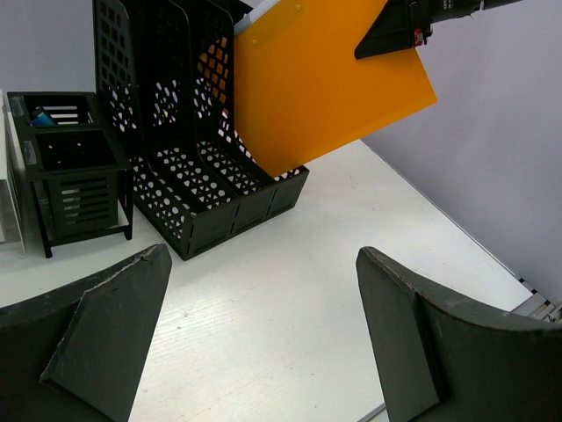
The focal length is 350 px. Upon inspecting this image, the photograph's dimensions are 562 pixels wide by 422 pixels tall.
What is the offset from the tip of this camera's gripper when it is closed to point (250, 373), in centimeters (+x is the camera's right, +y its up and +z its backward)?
(-2.3, -17.2, -25.9)

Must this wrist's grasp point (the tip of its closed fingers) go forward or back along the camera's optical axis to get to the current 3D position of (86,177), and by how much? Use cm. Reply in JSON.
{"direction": "forward", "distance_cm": 24.0}

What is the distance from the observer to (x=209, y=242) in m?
0.51

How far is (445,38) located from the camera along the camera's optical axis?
2.644 ft

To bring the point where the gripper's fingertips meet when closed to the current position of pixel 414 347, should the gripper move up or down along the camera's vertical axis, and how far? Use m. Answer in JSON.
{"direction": "down", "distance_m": 0.018}

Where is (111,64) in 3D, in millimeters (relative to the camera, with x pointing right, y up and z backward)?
(-214, 197, -450)

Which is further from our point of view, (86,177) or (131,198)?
(131,198)

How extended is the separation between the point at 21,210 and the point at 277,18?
1.447 feet

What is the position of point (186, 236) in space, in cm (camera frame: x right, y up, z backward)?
(-11.8, -3.0, -46.2)

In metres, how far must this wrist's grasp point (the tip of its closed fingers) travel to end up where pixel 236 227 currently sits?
0.39

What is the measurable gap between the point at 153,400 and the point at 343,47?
49.7cm

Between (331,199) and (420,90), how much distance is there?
0.30 metres

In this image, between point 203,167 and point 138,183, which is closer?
point 138,183

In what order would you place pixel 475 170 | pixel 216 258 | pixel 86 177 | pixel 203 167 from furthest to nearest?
pixel 475 170 → pixel 203 167 → pixel 216 258 → pixel 86 177

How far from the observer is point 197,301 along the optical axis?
45.7 centimetres

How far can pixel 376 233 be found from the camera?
677 millimetres

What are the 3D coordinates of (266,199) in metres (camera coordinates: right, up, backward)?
(-0.013, 0.024, -0.548)

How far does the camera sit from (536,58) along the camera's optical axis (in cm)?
67.7

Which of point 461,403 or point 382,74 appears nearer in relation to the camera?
point 461,403

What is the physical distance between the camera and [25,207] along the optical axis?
1.573ft

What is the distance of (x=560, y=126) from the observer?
0.66 metres

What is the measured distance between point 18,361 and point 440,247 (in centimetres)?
75.0

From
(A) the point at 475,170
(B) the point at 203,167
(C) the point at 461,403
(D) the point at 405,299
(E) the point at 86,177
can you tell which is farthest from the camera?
(A) the point at 475,170

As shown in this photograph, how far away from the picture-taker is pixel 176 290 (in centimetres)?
46.0

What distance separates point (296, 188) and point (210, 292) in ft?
0.78

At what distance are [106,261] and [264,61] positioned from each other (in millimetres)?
372

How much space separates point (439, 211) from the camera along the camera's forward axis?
31.83 inches
